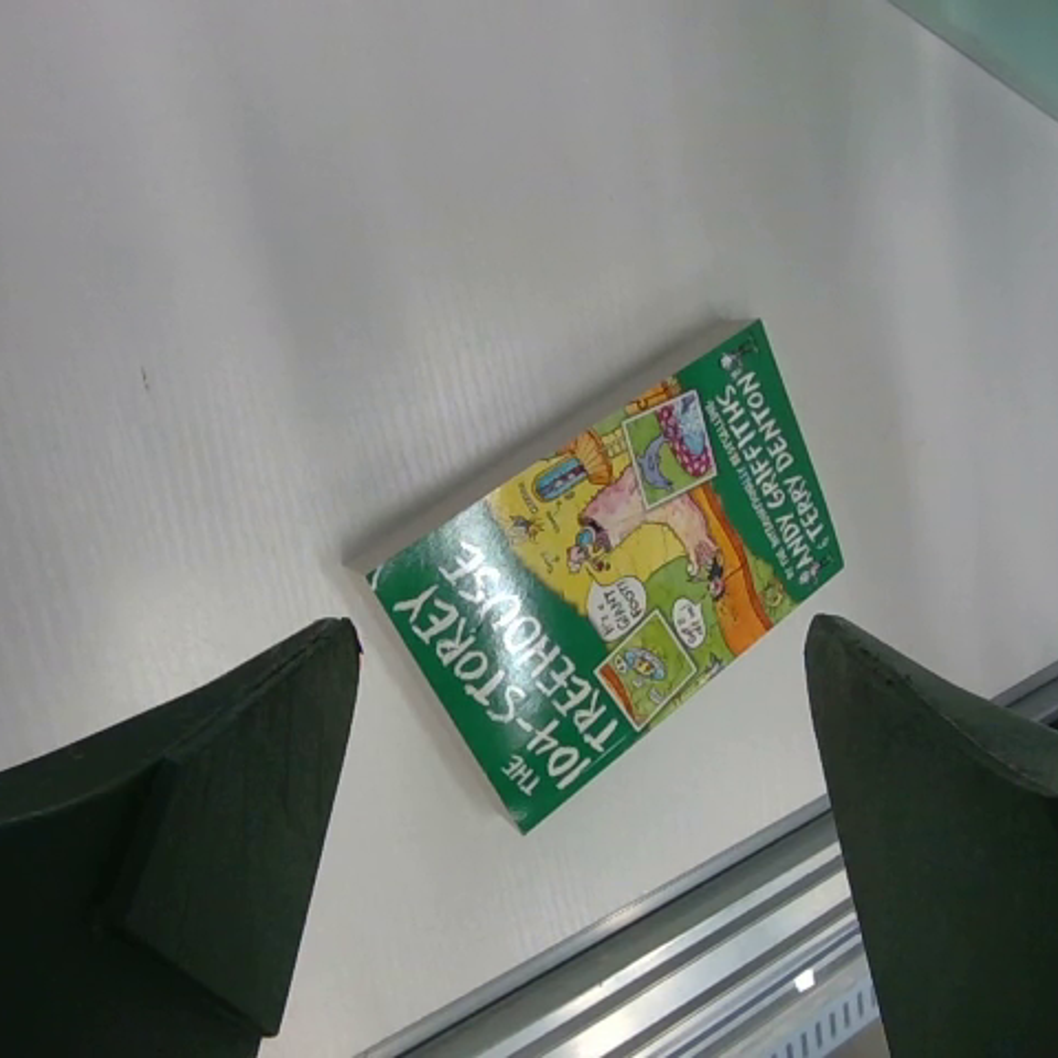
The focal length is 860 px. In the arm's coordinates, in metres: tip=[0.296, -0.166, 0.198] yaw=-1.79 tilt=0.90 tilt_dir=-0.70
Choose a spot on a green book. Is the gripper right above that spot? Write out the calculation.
Green book: pixel (569, 600)
Going straight down, the gripper lands at: (322, 540)
Gap right in the picture ≈ 0.091 m
Gap up in the picture ≈ -0.028 m
Picture right, in the arm's axes = (cos(yaw), sin(yaw)) = (cos(-1.79), sin(-1.79)) = (-0.217, -0.976)
Picture up, in the arm's axes = (-sin(yaw), cos(yaw)) = (0.976, -0.217)
Move = gap right * picture right + gap up * picture up = 0.091 * (-0.217, -0.976) + (-0.028) * (0.976, -0.217) = (-0.047, -0.083) m
Target = tip + move = (0.296, -0.166) + (-0.047, -0.083) = (0.249, -0.249) m
Length of the move = sqrt((-0.047)^2 + (-0.083)^2) = 0.095 m
Lined up (within 0.02 m)? 0.095 >= 0.02, so no
